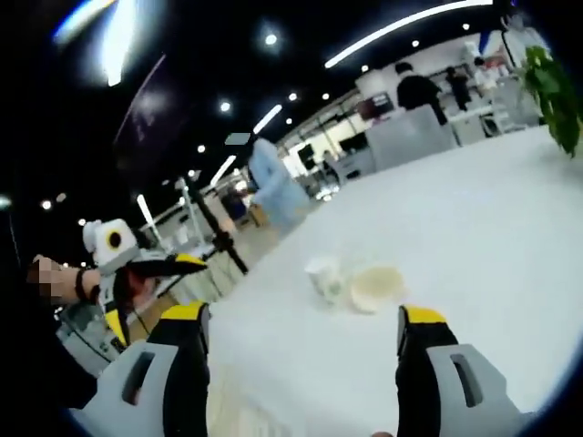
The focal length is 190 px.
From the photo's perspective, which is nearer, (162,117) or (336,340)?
(336,340)

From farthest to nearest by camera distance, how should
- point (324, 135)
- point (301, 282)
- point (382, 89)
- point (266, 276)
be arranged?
point (324, 135) → point (382, 89) → point (266, 276) → point (301, 282)

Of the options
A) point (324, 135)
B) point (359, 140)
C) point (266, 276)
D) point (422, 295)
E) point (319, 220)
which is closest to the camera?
point (422, 295)

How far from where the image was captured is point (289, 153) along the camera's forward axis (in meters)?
5.247

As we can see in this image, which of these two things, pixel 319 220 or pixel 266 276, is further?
pixel 319 220

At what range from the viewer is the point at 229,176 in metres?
5.255

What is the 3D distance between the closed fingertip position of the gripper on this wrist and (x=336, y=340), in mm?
146

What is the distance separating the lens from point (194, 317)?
8.2 cm

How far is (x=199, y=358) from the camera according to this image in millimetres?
62

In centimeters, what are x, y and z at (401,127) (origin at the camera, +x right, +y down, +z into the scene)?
(53.3, -50.5, 84.4)

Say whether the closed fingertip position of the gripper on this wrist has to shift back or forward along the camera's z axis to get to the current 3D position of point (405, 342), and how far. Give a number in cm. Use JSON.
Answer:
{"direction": "back", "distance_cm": 5.5}

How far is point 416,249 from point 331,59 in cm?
370.6

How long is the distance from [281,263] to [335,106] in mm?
5404

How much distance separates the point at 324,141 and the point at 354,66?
231.1cm

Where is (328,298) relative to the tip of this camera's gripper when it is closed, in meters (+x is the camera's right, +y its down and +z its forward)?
(0.029, 0.058, 0.140)

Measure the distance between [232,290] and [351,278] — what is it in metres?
0.454

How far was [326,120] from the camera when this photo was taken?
490.6 centimetres

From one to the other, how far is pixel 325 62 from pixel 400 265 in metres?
4.084

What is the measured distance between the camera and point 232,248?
2.496ft

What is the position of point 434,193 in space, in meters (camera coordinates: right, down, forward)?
(0.364, -0.077, 0.433)

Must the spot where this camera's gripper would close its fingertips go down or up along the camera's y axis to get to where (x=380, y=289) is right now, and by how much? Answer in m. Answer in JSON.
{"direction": "down", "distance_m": 0.034}

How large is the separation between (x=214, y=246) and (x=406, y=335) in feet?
2.022

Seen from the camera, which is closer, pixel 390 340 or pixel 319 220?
pixel 390 340

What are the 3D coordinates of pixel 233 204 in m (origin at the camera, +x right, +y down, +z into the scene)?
(-1.968, -0.499, 5.386)

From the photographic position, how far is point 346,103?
4.538 meters

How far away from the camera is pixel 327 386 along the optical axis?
0.159m

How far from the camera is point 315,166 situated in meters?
4.742
